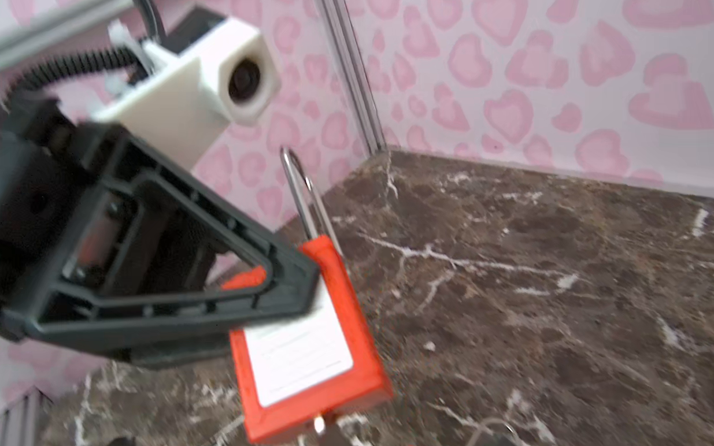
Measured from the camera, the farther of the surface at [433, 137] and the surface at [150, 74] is the surface at [433, 137].
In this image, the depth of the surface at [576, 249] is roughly 43.2 centimetres.
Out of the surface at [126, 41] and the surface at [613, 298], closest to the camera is the surface at [126, 41].
